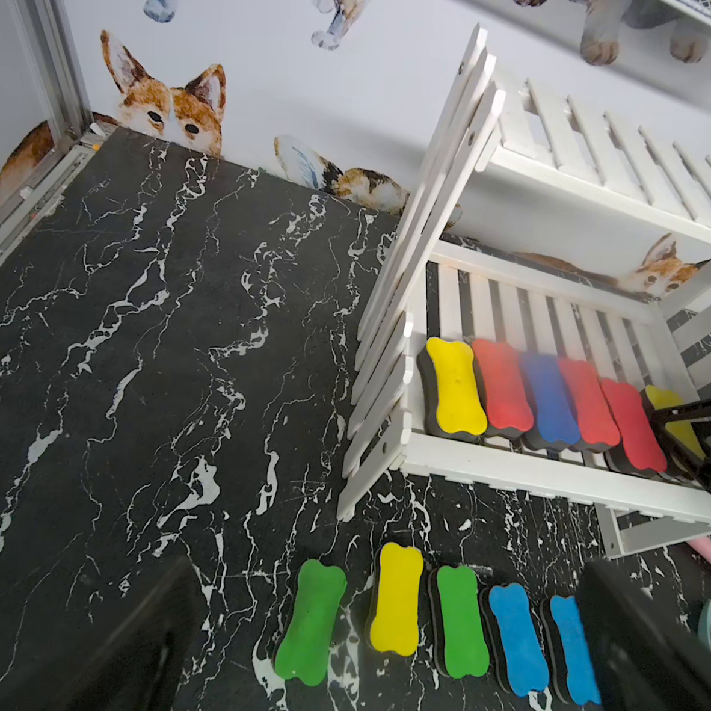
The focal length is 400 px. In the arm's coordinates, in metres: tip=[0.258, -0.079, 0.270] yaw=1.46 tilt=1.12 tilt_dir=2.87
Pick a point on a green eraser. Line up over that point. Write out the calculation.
Green eraser: at (304, 650)
Going straight down, the gripper lands at: (275, 640)
Gap right in the picture: about 0.019 m
Gap up in the picture: about -0.006 m
Picture right, in the arm's axes = (cos(yaw), sin(yaw)) = (cos(1.46), sin(1.46)) = (0.111, 0.994)
Picture up, in the arm's axes = (-sin(yaw), cos(yaw)) = (-0.994, 0.111)
Move = gap right * picture right + gap up * picture up = 0.019 * (0.111, 0.994) + (-0.006) * (-0.994, 0.111) = (0.008, 0.018) m
New position = tip + move = (0.258, -0.079) + (0.008, 0.018) = (0.266, -0.061) m
Length of the move = sqrt(0.008^2 + 0.018^2) = 0.01970 m
Lined up already (within 0.02 m)? 0.01970 < 0.02, so yes
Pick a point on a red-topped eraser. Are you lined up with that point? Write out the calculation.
Red-topped eraser: at (592, 414)
Going straight down, the gripper lands at: (275, 640)
Gap right in the picture: about 0.197 m
Gap up in the picture: about 0.128 m
Picture right, in the arm's axes = (cos(yaw), sin(yaw)) = (cos(1.46), sin(1.46)) = (0.111, 0.994)
Picture up, in the arm's axes = (-sin(yaw), cos(yaw)) = (-0.994, 0.111)
Move = gap right * picture right + gap up * picture up = 0.197 * (0.111, 0.994) + 0.128 * (-0.994, 0.111) = (-0.105, 0.210) m
New position = tip + move = (0.258, -0.079) + (-0.105, 0.210) = (0.153, 0.131) m
Length of the move = sqrt((-0.105)^2 + 0.210^2) = 0.235 m
Lined up (within 0.02 m)? 0.235 >= 0.02, so no
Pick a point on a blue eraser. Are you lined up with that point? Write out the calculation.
Blue eraser: at (553, 434)
Going straight down, the gripper lands at: (275, 640)
Gap right in the picture: about 0.157 m
Gap up in the picture: about 0.107 m
Picture right, in the arm's axes = (cos(yaw), sin(yaw)) = (cos(1.46), sin(1.46)) = (0.111, 0.994)
Picture up, in the arm's axes = (-sin(yaw), cos(yaw)) = (-0.994, 0.111)
Move = gap right * picture right + gap up * picture up = 0.157 * (0.111, 0.994) + 0.107 * (-0.994, 0.111) = (-0.089, 0.168) m
New position = tip + move = (0.258, -0.079) + (-0.089, 0.168) = (0.169, 0.089) m
Length of the move = sqrt((-0.089)^2 + 0.168^2) = 0.190 m
Lined up (within 0.02 m)? 0.190 >= 0.02, so no
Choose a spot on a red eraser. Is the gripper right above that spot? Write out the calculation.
Red eraser: at (640, 455)
Going straight down, the gripper lands at: (275, 640)
Gap right in the picture: about 0.232 m
Gap up in the picture: about 0.102 m
Picture right, in the arm's axes = (cos(yaw), sin(yaw)) = (cos(1.46), sin(1.46)) = (0.111, 0.994)
Picture up, in the arm's axes = (-sin(yaw), cos(yaw)) = (-0.994, 0.111)
Move = gap right * picture right + gap up * picture up = 0.232 * (0.111, 0.994) + 0.102 * (-0.994, 0.111) = (-0.076, 0.242) m
New position = tip + move = (0.258, -0.079) + (-0.076, 0.242) = (0.182, 0.163) m
Length of the move = sqrt((-0.076)^2 + 0.242^2) = 0.254 m
Lined up (within 0.02 m)? 0.254 >= 0.02, so no
